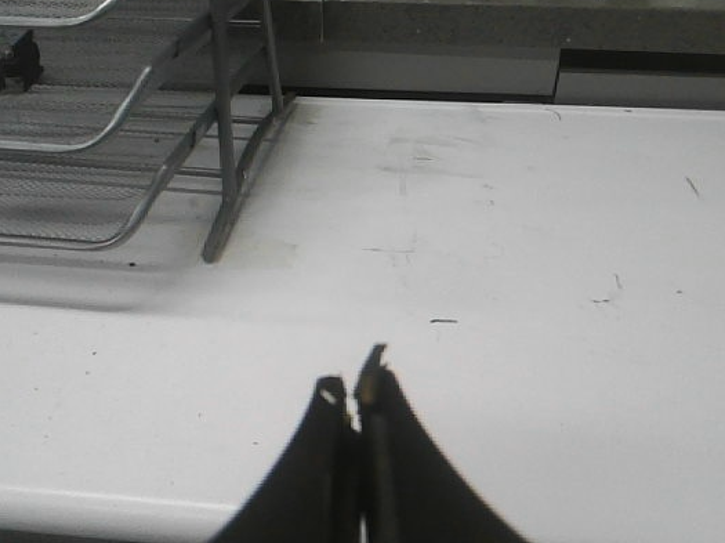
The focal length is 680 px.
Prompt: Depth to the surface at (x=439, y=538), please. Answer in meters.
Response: 0.070 m.

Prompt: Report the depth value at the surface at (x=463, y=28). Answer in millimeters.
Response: 616 mm.

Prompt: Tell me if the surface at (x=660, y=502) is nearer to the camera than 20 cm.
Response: No.

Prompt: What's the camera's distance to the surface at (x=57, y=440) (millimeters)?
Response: 318 mm.

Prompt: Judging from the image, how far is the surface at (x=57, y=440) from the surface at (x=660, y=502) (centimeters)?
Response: 26.8 cm.

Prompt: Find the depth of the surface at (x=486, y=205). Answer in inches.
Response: 19.8 in.

